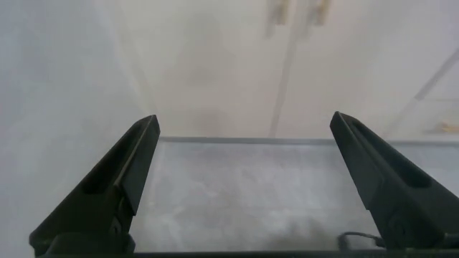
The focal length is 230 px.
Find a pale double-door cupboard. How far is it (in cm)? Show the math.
Pixel: (215, 64)
Edges: (132, 70), (442, 70)
Span in the image = 442 - 132 = 310 px
True span: about 80.0 cm
Depth = focal length * true span / span in the image = 230 * 80.0 / 310 = 59.4 cm
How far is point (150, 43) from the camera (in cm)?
54.6
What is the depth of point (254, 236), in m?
0.741
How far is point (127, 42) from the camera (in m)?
0.548
